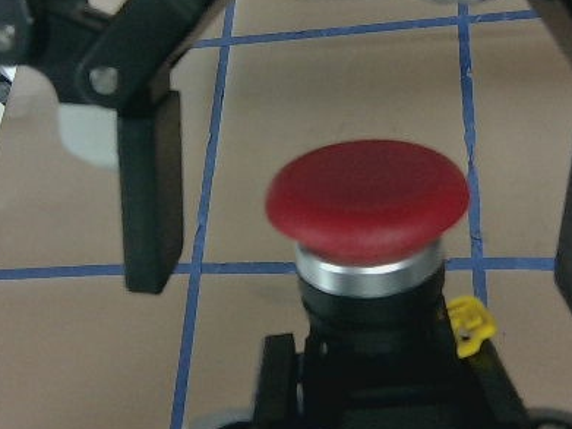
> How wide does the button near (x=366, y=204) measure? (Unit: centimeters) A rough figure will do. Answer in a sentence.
In reality, the button near (x=366, y=204) is 4 centimeters wide.
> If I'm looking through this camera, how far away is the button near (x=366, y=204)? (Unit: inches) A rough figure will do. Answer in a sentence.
The depth of the button near (x=366, y=204) is 5 inches.
